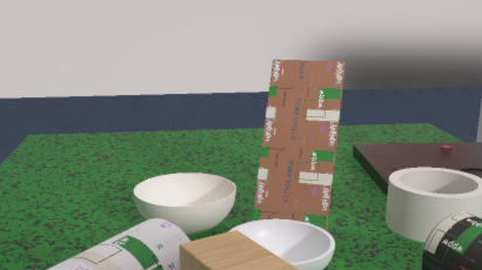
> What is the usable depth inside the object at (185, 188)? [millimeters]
33
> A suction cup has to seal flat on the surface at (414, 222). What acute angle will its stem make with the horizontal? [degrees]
0
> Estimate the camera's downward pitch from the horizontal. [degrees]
14
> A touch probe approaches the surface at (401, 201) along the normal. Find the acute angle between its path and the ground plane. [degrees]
0
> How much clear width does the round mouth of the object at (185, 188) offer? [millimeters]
104
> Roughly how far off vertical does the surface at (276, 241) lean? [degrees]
40
